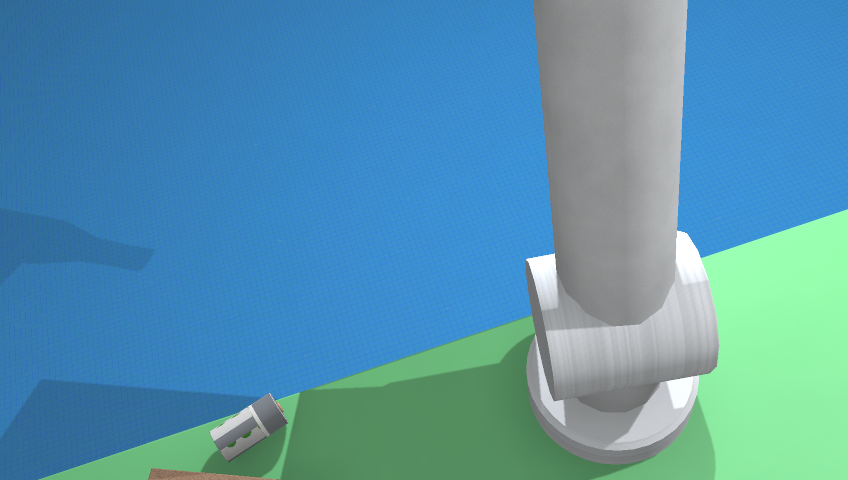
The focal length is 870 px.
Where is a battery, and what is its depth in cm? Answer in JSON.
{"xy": [248, 427], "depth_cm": 61.5}
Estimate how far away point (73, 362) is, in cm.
144.4
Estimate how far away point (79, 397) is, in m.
1.406
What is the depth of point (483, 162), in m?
1.558
